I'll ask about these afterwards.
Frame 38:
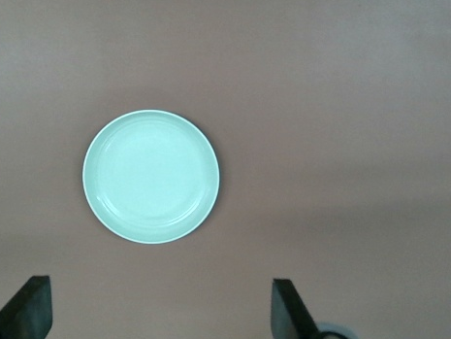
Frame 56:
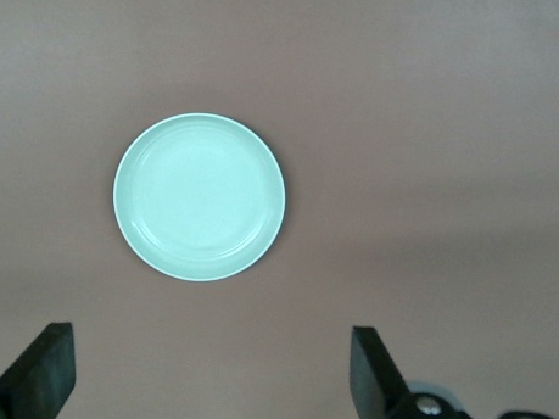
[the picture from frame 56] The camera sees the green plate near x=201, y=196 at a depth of 567 mm.
